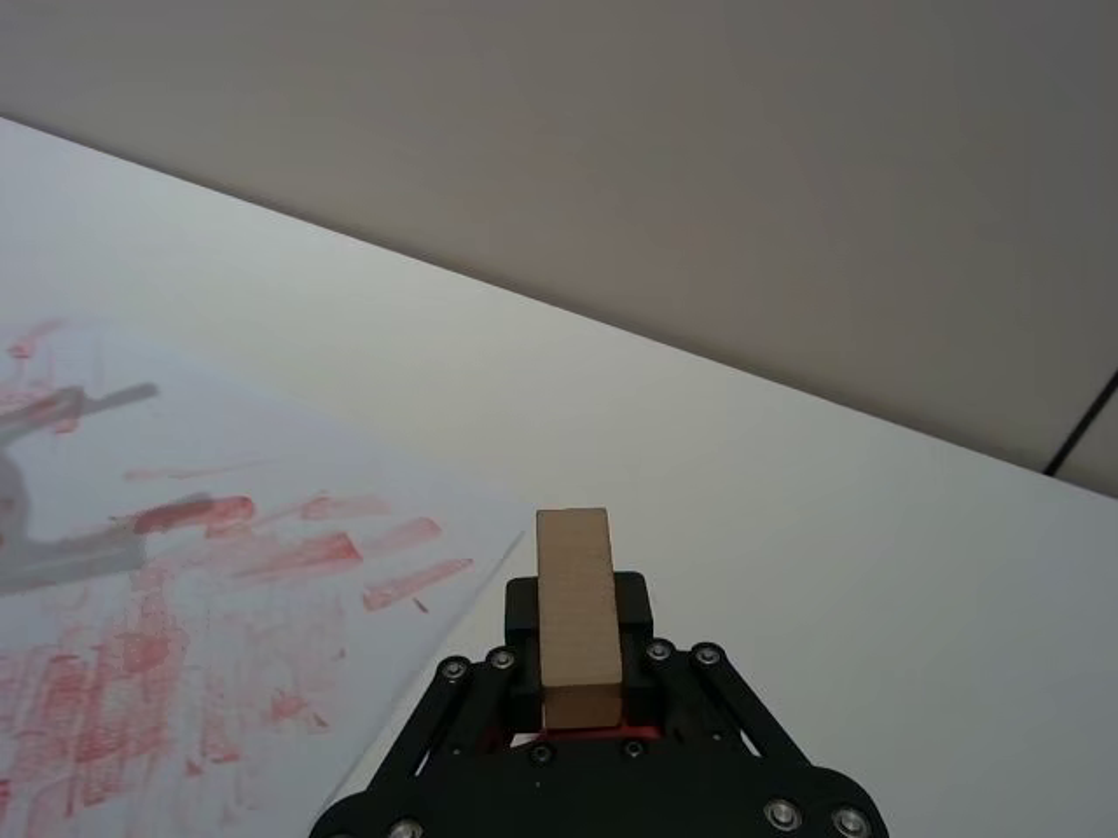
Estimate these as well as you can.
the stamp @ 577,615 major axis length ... 2 inches
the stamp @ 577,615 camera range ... 6 inches
